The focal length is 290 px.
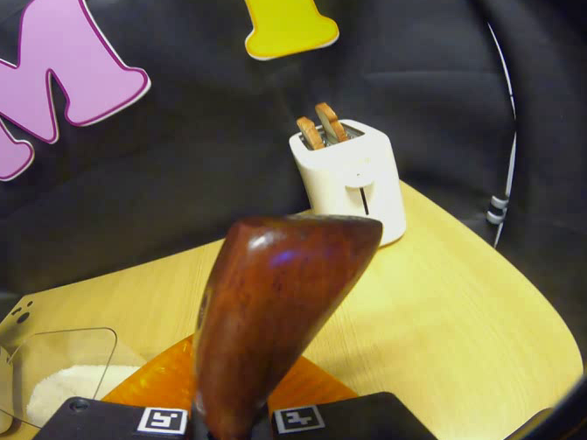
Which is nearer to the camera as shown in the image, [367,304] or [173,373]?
[173,373]

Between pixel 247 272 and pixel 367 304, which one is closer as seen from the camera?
pixel 247 272

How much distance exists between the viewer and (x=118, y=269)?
53.7 cm

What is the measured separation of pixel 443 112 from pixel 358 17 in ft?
0.818

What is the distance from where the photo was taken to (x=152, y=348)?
32.3cm

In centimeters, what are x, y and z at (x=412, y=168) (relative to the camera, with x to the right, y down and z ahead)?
(25.7, -11.7, 55.1)

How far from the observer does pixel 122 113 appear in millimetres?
344

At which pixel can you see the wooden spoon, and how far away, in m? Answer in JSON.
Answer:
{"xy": [269, 311], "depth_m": 0.059}

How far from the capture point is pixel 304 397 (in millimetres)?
82

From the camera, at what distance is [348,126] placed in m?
0.429

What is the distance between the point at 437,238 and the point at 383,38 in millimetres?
390

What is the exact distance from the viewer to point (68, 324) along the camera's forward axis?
0.394m

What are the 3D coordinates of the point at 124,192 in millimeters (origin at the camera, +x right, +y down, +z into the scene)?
(-297, -56, 433)

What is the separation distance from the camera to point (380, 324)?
28.8 centimetres

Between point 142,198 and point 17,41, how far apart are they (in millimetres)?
412

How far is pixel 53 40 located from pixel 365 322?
613 millimetres

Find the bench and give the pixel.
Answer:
[445,346]

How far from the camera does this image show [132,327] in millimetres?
369

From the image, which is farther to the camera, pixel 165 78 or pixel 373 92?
pixel 373 92
